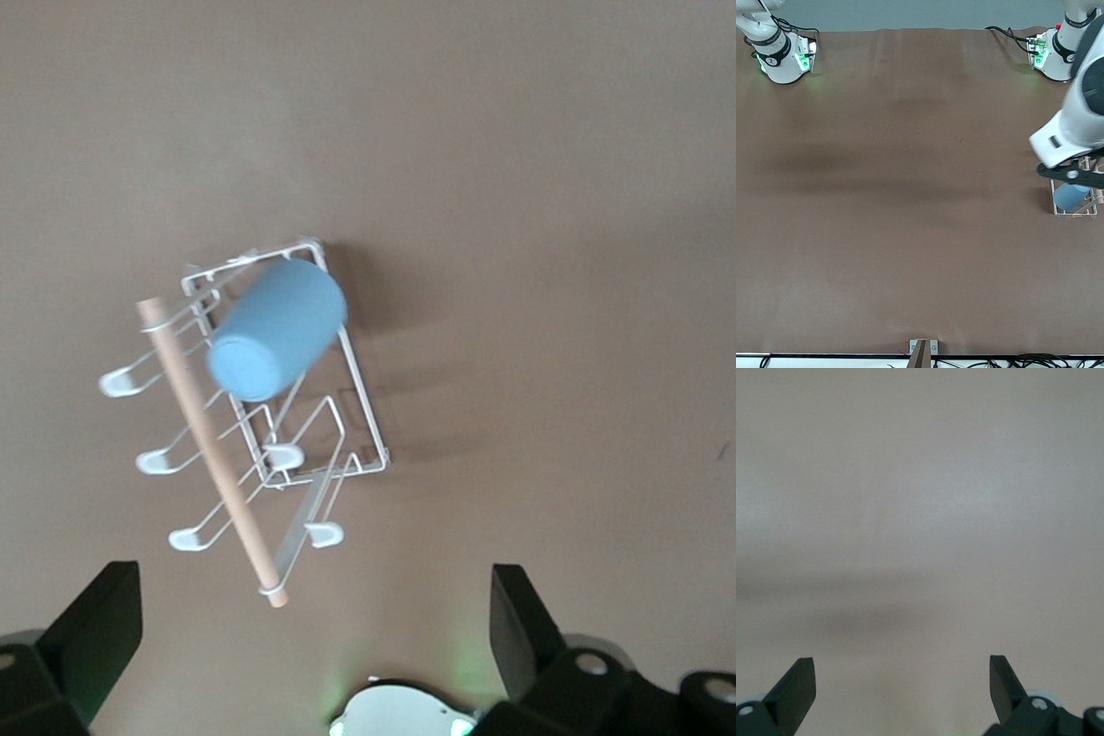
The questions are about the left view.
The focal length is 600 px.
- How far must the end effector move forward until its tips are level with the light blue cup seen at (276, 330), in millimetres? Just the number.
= 237
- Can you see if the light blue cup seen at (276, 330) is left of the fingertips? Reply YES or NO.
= YES.
